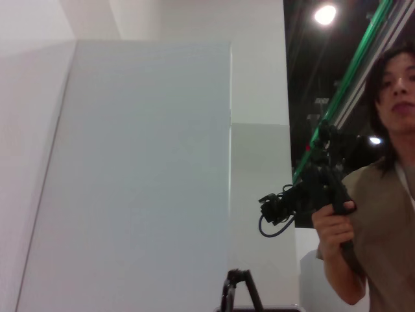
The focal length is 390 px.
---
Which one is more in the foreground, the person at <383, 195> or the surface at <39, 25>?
The surface at <39, 25>

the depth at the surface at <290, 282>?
1788 mm

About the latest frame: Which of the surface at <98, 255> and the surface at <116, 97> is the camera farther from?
The surface at <116, 97>

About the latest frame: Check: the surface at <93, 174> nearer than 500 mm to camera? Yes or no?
No

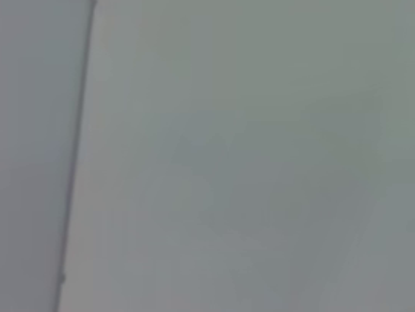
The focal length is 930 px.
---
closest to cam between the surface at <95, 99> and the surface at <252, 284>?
The surface at <252, 284>

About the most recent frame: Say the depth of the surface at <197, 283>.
359 mm

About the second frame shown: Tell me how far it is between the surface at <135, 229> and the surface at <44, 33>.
101 mm

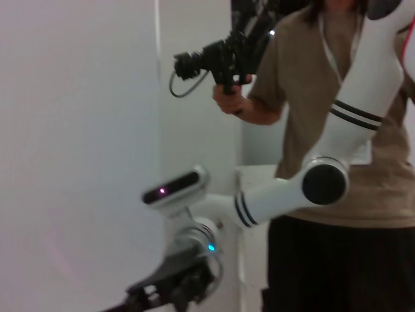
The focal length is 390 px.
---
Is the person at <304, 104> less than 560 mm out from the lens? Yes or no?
No

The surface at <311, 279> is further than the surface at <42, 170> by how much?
359 mm

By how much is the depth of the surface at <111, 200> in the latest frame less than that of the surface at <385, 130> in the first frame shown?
225 mm

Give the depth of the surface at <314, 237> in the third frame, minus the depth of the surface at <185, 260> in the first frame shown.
379 mm

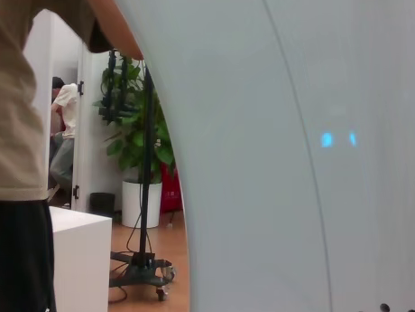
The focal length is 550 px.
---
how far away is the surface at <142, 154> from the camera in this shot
4179 mm

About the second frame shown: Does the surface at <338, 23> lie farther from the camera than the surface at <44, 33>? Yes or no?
No

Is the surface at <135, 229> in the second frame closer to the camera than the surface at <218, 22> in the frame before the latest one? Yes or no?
Yes

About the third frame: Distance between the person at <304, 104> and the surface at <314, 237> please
367 mm

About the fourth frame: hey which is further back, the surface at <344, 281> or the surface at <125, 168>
The surface at <125, 168>

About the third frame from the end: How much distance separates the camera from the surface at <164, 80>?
407 mm

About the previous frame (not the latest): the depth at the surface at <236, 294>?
1902 mm

